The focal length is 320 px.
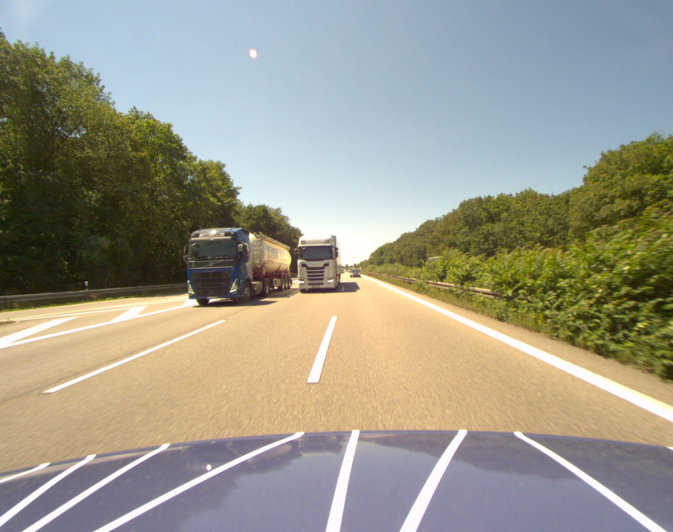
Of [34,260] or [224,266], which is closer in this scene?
[224,266]

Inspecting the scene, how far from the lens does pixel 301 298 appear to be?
1852 cm

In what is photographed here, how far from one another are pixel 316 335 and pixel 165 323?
5.99 m

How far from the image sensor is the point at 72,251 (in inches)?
1157

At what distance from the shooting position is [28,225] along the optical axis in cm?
2370

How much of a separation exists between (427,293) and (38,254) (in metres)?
28.3

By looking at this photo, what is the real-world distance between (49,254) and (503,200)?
82.4 m

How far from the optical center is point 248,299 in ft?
52.9

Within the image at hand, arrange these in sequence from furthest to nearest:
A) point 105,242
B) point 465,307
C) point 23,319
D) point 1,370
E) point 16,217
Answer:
point 105,242 → point 16,217 → point 23,319 → point 465,307 → point 1,370

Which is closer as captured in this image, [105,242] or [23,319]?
[23,319]

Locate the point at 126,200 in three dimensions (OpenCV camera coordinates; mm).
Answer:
(-17734, -5511, 28407)

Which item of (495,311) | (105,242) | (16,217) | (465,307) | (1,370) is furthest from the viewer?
(105,242)

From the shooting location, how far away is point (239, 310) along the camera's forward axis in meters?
13.6

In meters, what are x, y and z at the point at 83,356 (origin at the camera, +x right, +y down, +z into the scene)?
(-5.27, 1.90, 6.98)

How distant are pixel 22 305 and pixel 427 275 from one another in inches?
1011

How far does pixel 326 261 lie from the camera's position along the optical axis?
20938mm

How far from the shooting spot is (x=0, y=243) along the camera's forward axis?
22915 mm

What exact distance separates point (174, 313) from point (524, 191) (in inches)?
3282

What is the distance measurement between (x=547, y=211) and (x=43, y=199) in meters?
69.9

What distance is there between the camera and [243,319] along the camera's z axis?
1110 cm

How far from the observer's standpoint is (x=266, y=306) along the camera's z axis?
49.4 feet

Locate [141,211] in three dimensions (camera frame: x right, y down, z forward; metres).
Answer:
(-16.56, -4.64, 28.38)

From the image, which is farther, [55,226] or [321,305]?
[55,226]
